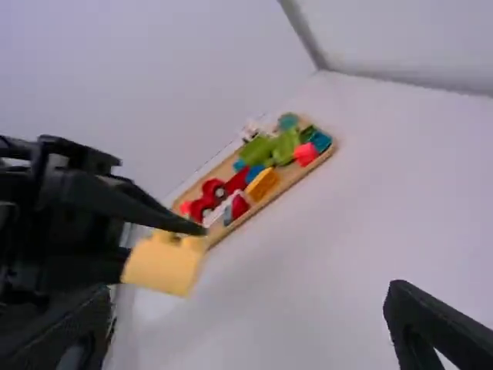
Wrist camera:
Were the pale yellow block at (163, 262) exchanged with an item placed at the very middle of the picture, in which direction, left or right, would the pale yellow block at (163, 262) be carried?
right
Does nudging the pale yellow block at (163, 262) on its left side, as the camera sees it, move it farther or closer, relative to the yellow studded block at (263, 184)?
closer
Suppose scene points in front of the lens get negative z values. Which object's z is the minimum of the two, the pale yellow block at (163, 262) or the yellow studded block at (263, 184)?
the yellow studded block
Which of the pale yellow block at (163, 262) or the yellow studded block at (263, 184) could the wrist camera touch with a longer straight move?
the yellow studded block
